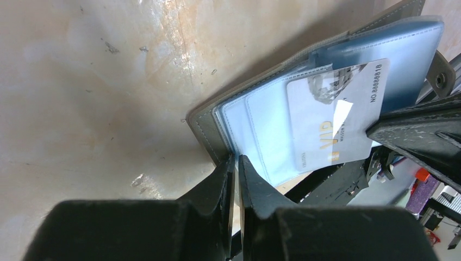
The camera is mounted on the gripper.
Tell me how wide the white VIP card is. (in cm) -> 5.5 cm
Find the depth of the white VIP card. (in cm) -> 13.6 cm
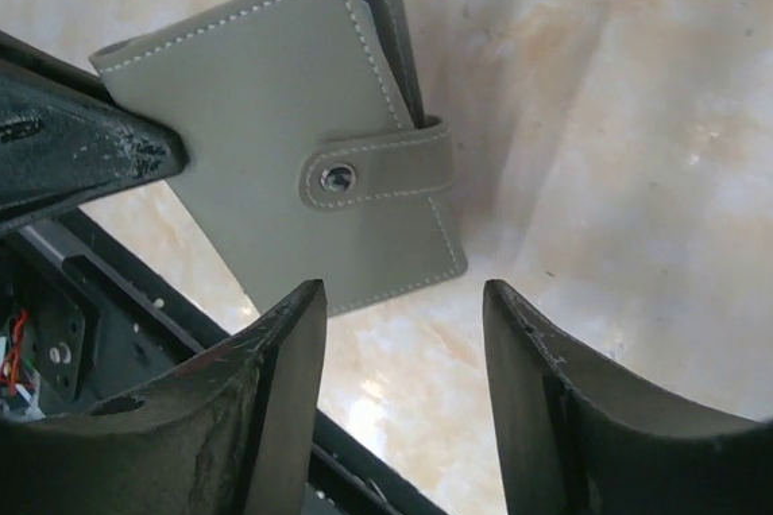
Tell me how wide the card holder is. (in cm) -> 7.7 cm
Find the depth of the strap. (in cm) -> 16.4 cm
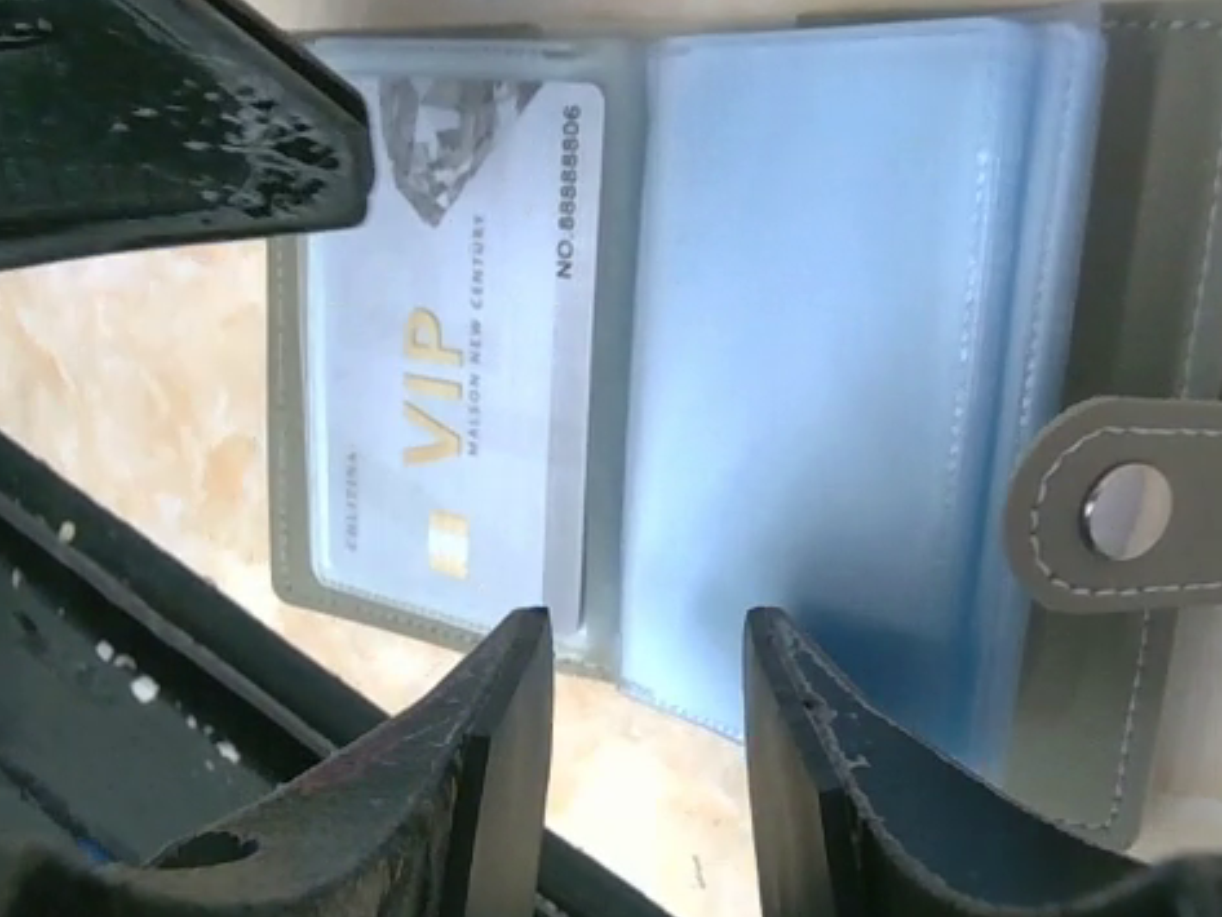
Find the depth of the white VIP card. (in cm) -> 17.1 cm
